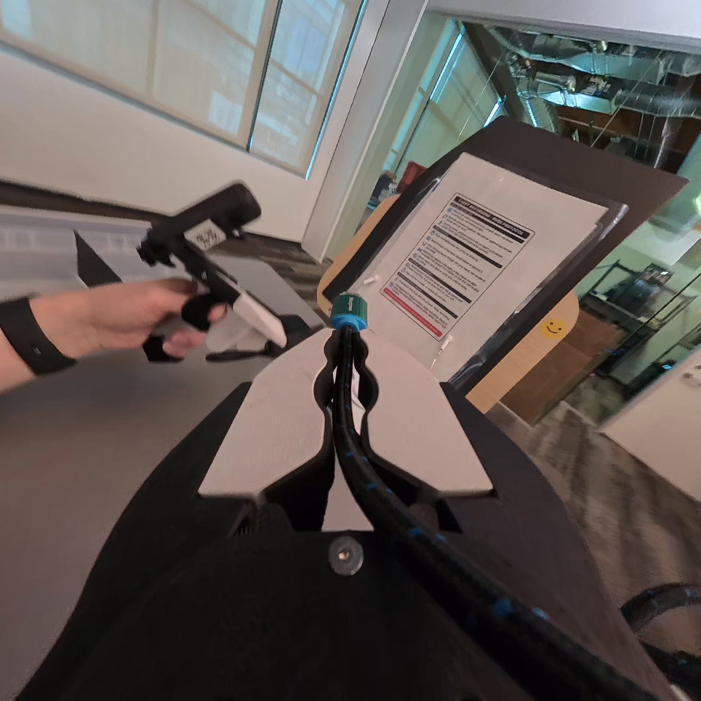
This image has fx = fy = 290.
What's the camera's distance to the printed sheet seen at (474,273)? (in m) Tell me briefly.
0.40 metres, roughly.
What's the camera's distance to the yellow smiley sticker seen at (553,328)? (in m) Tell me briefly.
0.35 metres, roughly.
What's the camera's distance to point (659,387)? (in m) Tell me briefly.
2.84 metres, roughly.
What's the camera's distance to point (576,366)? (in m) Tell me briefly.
2.22 metres, roughly.
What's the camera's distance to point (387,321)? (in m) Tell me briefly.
0.45 metres, roughly.
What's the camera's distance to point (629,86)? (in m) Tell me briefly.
2.89 metres, roughly.
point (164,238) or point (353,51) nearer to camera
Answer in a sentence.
Pretty sure it's point (164,238).
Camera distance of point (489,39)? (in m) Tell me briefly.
Estimated at 3.39 metres.
